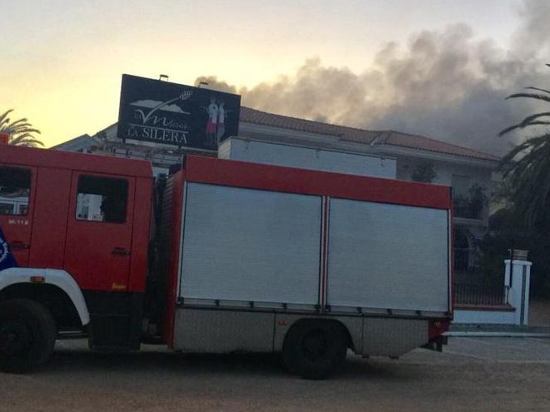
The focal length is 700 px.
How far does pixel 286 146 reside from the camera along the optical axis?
10.5 meters

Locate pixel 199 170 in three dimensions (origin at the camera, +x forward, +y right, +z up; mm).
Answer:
(9293, -1007, 478)

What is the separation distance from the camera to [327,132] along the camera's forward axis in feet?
98.1

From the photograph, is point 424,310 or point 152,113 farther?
point 152,113

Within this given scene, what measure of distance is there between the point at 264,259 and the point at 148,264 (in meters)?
1.56

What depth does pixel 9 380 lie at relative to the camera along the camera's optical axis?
808cm

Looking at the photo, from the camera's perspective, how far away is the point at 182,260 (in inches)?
357

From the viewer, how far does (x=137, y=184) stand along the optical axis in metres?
9.14

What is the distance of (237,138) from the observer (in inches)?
426

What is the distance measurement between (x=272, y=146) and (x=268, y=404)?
4067mm

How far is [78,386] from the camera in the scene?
807 centimetres

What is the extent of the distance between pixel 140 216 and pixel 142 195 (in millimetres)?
288

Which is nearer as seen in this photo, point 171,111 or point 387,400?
point 387,400

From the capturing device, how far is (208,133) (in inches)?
1011

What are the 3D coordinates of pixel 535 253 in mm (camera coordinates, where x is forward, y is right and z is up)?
(27299, 9986, -1823)

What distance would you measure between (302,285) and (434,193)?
2617mm

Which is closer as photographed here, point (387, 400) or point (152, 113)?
point (387, 400)

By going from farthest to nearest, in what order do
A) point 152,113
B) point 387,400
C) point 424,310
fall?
1. point 152,113
2. point 424,310
3. point 387,400

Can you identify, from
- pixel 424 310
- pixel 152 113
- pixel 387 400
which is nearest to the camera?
pixel 387 400

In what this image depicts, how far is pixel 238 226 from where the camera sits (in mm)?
9441

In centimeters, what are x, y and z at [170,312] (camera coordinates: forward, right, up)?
(907, -137, -139)

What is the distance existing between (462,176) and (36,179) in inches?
1084

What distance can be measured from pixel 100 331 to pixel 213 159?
8.84ft
